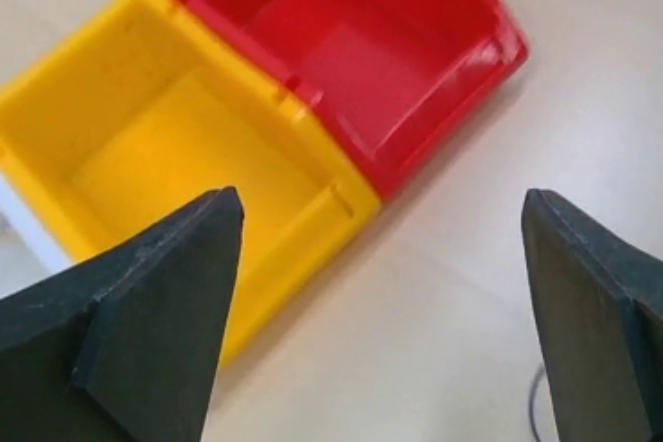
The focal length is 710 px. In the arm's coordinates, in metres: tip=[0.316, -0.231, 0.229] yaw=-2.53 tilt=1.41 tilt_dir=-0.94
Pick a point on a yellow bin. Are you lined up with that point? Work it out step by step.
Yellow bin: at (144, 114)
Spot straight below the gripper: (459, 387)
Offset right in the picture ≈ -0.191 m
Offset up in the picture ≈ 0.170 m
Picture right, in the arm's axes = (cos(yaw), sin(yaw)) = (cos(-2.53), sin(-2.53)) = (-0.819, -0.574)
Picture up, in the arm's axes = (-sin(yaw), cos(yaw)) = (0.574, -0.819)
Move = offset right · picture right + offset up · picture up = -0.191 · (-0.819, -0.574) + 0.170 · (0.574, -0.819) = (0.254, -0.030) m
New position = tip + move = (0.316, -0.231) + (0.254, -0.030) = (0.570, -0.261) m
Length of the move = √(0.254² + (-0.030)²) = 0.256 m
Lined up (within 0.02 m)? 0.256 ≥ 0.02, so no
